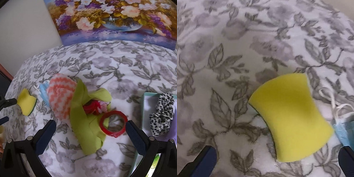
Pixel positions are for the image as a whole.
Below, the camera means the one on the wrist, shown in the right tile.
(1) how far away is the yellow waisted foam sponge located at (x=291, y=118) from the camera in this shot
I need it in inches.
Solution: 6.3
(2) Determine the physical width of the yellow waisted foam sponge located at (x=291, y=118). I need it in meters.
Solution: 0.062
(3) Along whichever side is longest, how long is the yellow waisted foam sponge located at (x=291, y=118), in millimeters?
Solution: 100
